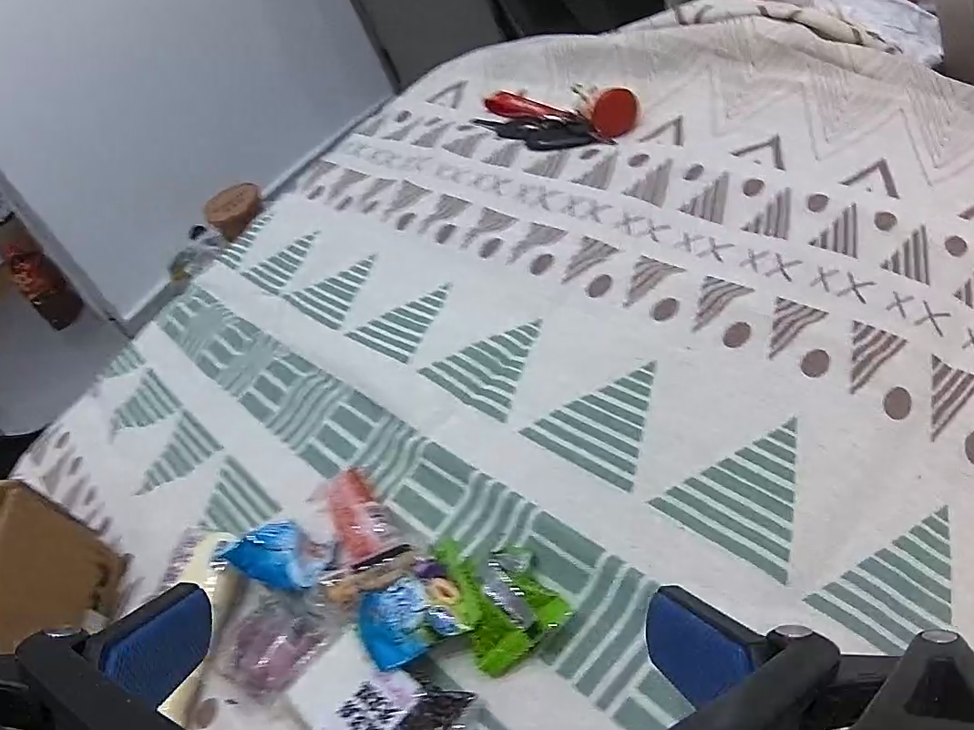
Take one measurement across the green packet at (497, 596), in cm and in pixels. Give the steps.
Real span ≈ 3.6 cm
Endpoints: (456, 615), (537, 579)
Span in the image = √((537 − 456)² + (615 − 579)²) = 89 px
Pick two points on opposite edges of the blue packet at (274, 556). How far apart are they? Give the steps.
Real span ≈ 3.7 cm
Endpoints: (259, 582), (295, 523)
Span in the image = √((295 − 259)² + (582 − 523)²) = 69 px
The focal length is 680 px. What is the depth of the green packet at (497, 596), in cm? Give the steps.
Distance from the camera = focal length × real span ÷ span in the image = 680 × 3.6 ÷ 89 = 27.5 cm
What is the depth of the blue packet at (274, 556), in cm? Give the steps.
Distance from the camera = focal length × real span ÷ span in the image = 680 × 3.7 ÷ 69 = 36.5 cm
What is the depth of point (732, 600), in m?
0.249
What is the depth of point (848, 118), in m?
0.389
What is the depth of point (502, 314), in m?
0.415
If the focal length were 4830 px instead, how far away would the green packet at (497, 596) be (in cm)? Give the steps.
Distance from the camera = focal length × real span ÷ span in the image = 4830 × 3.6 ÷ 89 = 195.4 cm
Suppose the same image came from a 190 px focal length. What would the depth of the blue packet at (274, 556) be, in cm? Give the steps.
Distance from the camera = focal length × real span ÷ span in the image = 190 × 3.7 ÷ 69 = 10.2 cm
